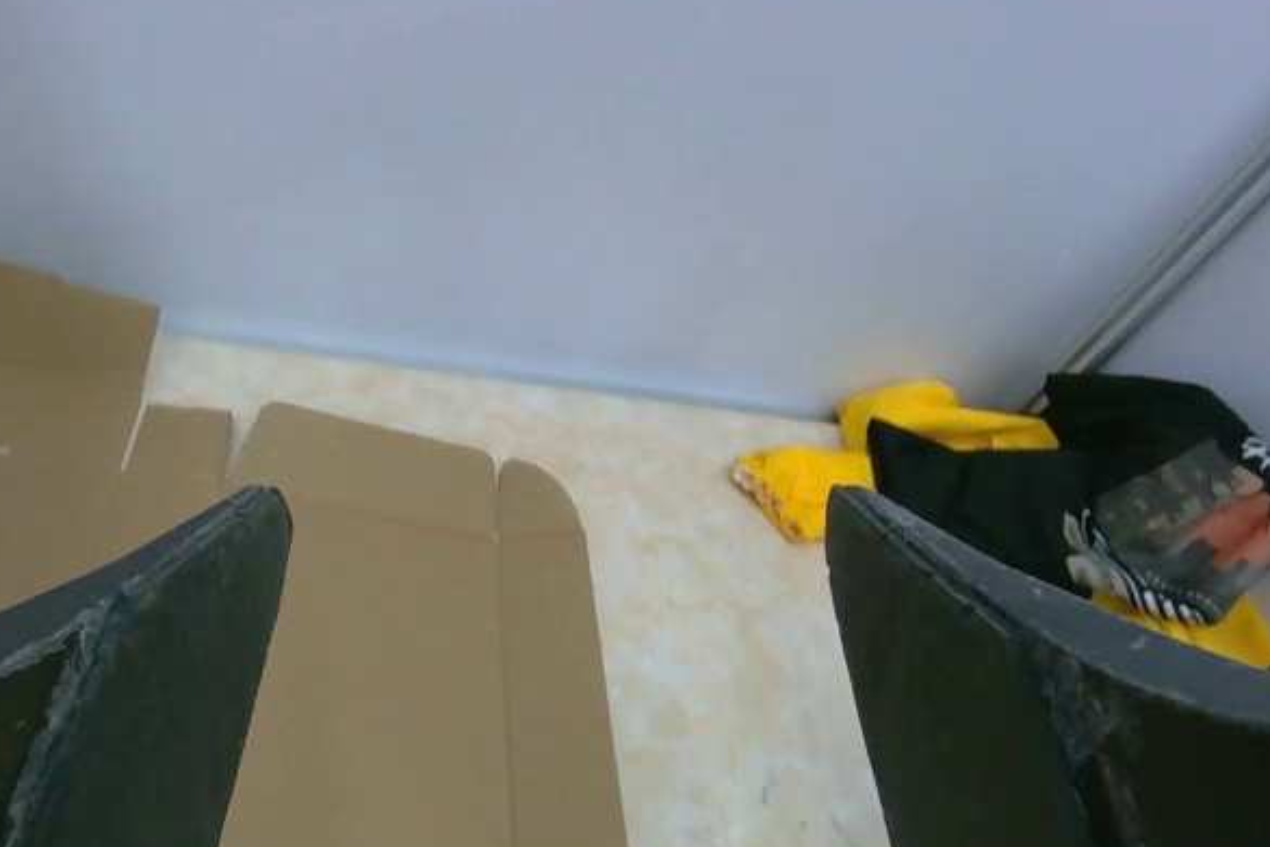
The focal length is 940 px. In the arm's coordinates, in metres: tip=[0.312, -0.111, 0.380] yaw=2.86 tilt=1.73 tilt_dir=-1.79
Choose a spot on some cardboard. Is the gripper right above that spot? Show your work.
Cardboard: pixel (425, 798)
Going straight down, the gripper lands: below the image
Offset right in the image ~ 0.073 m
Offset up in the image ~ 0.132 m
Image right, in the arm's axes = (cos(yaw), sin(yaw)) = (cos(2.86), sin(2.86)) = (-0.961, 0.278)
Image up, in the arm's axes = (-sin(yaw), cos(yaw)) = (-0.278, -0.961)
Move = offset right * image right + offset up * image up = 0.073 * (-0.961, 0.278) + 0.132 * (-0.278, -0.961) = (-0.107, -0.107) m
Target = tip + move = (0.312, -0.111) + (-0.107, -0.107) = (0.205, -0.218) m
Distance to move = sqrt((-0.107)**2 + (-0.107)**2) = 0.151 m
Lined up (within 0.02 m)? 0.151 >= 0.02, so no
